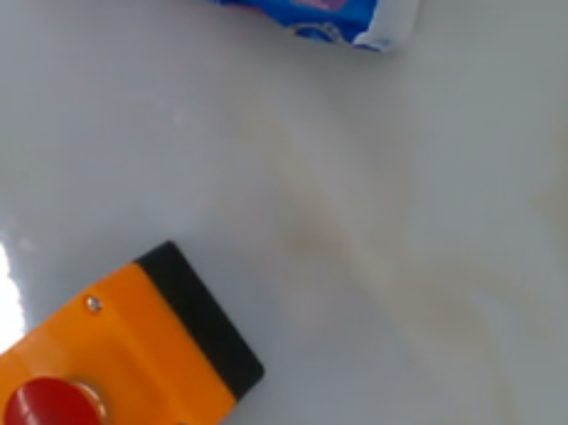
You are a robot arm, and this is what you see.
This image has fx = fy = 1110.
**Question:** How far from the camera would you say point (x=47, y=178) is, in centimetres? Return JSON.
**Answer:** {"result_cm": 48}

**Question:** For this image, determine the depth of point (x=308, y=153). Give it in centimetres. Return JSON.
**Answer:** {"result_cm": 43}

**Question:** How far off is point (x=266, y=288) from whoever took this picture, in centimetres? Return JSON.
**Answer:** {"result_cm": 45}

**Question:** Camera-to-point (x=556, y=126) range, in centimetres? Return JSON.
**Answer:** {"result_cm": 39}

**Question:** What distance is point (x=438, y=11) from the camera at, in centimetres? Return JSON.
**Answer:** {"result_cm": 40}

